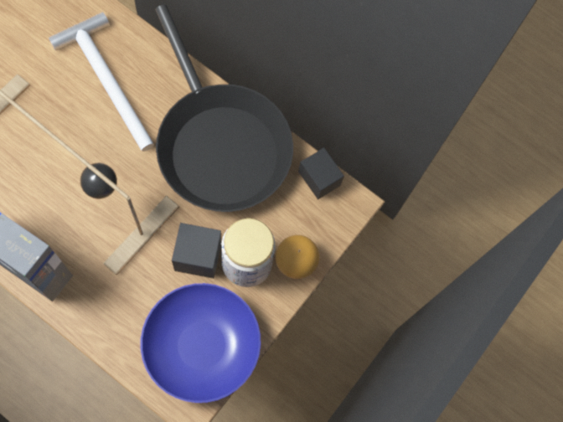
- Kindly provide the distance between the pan at [220, 140] and point [515, 395].
- Around 1.14 meters
- Of point [515, 395] and the pan at [220, 140], is the latter farther from the camera?
- No
- Find the depth of the box at [197, 250].
- Around 1.37 meters
- What depth would a depth sensor at the camera report for point [249, 370]?
- Around 1.36 meters
